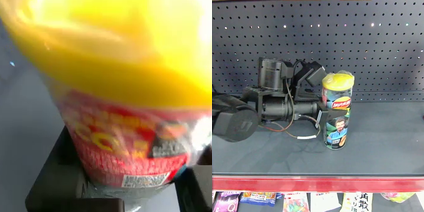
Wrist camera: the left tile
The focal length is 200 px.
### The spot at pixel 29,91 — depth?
Around 27.3 cm.

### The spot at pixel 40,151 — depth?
Around 22.8 cm.

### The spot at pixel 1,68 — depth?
Around 26.7 cm.

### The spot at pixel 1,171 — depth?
Around 21.4 cm.

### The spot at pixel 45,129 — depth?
Around 24.3 cm.

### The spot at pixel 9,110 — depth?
Around 25.4 cm.

